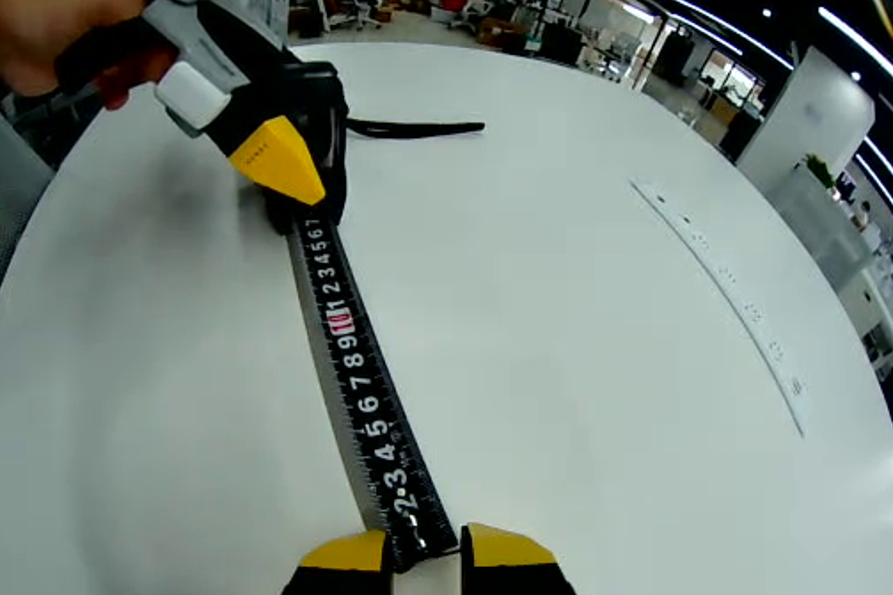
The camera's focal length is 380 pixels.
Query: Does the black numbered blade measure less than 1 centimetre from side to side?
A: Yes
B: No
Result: B
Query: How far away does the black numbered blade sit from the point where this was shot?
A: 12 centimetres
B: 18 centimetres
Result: A
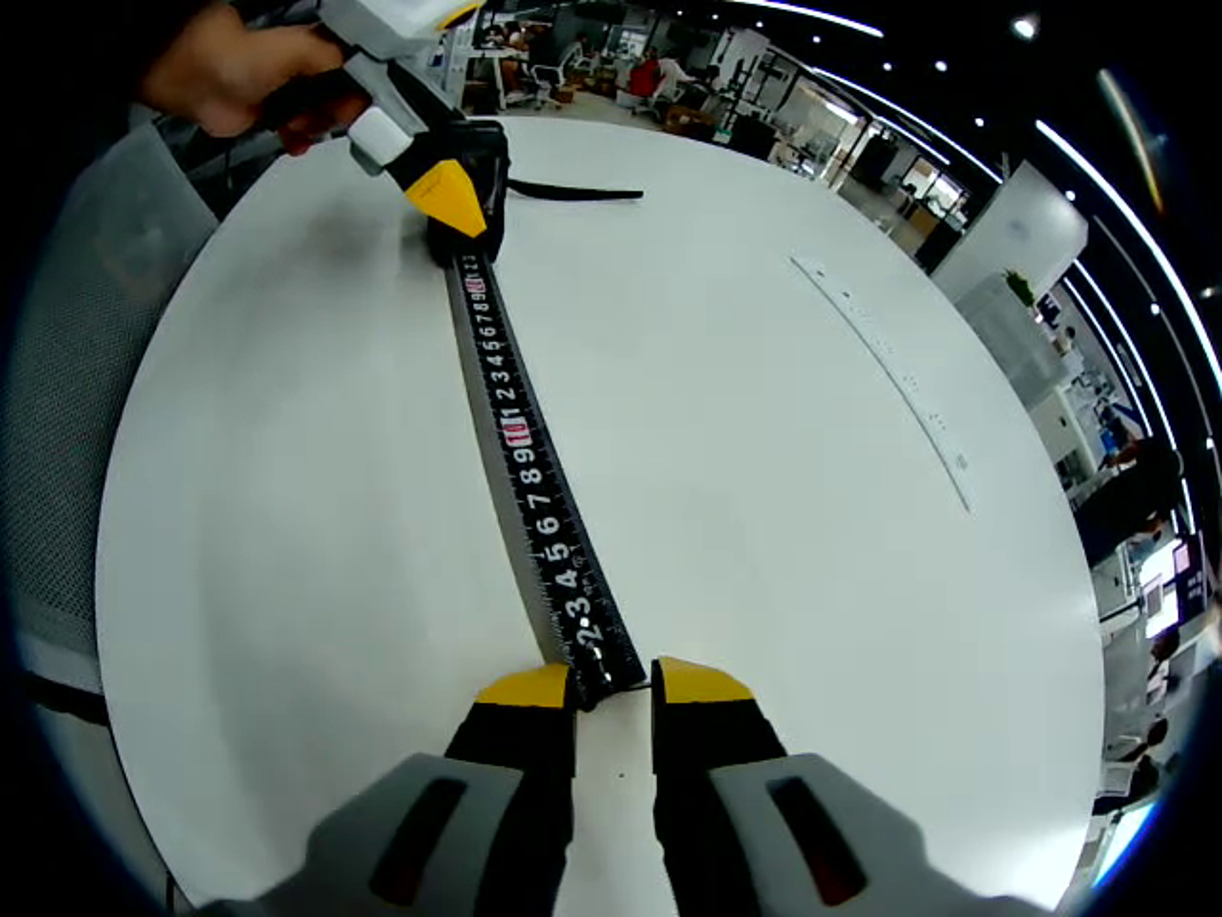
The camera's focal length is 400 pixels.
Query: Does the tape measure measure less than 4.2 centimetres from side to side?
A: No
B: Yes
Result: B
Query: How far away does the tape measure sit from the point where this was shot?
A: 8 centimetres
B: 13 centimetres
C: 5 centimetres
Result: B
